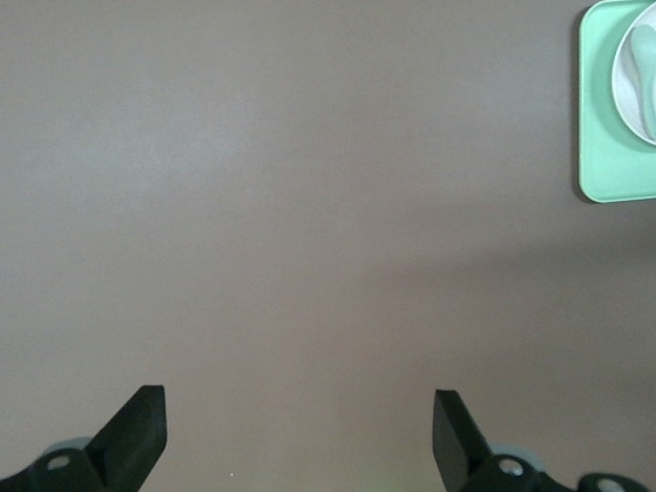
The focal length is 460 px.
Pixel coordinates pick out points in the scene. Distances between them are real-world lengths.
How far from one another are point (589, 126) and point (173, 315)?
2.105 ft

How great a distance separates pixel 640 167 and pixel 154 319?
722mm

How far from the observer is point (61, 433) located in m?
0.684

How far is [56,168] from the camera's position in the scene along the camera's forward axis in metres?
0.621

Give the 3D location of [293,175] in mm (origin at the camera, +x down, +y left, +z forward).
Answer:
(-97, 47, 628)

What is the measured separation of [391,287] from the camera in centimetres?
65.6

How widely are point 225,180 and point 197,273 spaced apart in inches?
5.43

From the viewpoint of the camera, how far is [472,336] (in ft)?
2.200

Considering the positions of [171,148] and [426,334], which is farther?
[426,334]

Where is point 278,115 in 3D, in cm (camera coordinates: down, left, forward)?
(-17.7, 6.7, 61.5)

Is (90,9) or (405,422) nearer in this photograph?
(90,9)

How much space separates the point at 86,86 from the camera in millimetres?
603

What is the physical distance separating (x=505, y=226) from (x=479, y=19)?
28.2 centimetres

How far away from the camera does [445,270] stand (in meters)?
0.654

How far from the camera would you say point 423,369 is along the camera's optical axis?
67.7 centimetres

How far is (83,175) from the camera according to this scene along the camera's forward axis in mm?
623

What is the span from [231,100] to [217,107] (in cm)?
2.1

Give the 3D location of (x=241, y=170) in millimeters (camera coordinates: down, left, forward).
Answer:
(-103, 119, 625)

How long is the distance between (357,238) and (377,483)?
0.386 metres

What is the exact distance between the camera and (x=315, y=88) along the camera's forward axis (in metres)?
0.610
